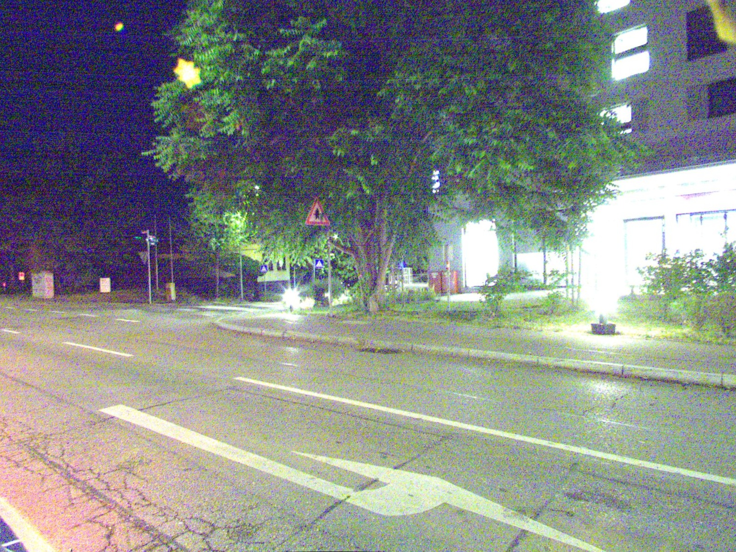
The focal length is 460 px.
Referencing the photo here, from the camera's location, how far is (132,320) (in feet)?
49.5

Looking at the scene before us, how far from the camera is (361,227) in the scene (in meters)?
13.3

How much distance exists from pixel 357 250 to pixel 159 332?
235 inches

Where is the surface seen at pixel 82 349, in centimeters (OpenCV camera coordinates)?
(-570, 143, 880)

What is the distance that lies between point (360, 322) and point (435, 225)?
293 cm

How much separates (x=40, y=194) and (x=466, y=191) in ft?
93.3

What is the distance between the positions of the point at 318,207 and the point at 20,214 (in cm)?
2459

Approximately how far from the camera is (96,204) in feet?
103

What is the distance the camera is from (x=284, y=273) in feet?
159

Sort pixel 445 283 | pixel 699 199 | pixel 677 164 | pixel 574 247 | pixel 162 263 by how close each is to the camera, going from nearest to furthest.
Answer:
pixel 574 247 → pixel 677 164 → pixel 699 199 → pixel 445 283 → pixel 162 263

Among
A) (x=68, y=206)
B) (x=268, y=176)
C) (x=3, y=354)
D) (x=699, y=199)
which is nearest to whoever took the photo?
(x=3, y=354)

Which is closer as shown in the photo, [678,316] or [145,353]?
[145,353]

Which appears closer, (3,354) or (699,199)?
(3,354)

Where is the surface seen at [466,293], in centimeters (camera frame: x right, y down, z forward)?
(511, 89, 2442)

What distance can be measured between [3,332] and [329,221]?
9399 millimetres

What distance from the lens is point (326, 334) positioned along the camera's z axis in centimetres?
978

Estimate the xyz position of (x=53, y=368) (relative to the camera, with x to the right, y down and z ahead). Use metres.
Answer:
(-5.06, 1.45, 7.07)

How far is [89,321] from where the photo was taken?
1487 cm

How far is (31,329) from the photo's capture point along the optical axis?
41.5 ft

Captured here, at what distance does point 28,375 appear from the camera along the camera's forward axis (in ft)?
21.2

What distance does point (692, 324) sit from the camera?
9780 mm

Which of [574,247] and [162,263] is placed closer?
[574,247]

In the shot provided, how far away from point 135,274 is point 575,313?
4214 cm
